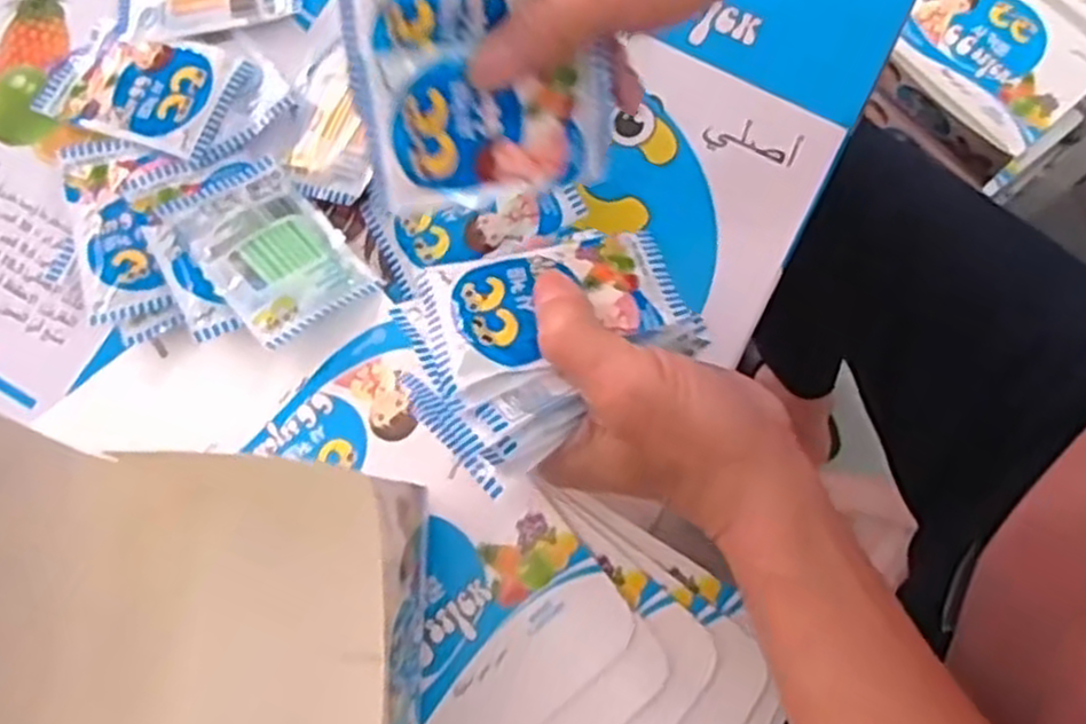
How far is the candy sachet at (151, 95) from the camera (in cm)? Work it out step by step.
Edge pixels: (57, 68), (222, 121)
True size ≈ 9.5 cm
Size in the image = sqrt((222 - 57)^2 + (121 - 68)^2) = 173 px
Focal length ≈ 900 px
Depth = focal length * true size / size in the image = 900 * 9.5 / 173 = 49.4 cm
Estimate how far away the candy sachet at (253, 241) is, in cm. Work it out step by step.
Edge pixels: (195, 168), (281, 345)
True size ≈ 9.9 cm
Size in the image = sqrt((281 - 195)^2 + (345 - 168)^2) = 197 px
Depth = focal length * true size / size in the image = 900 * 9.9 / 197 = 45.2 cm
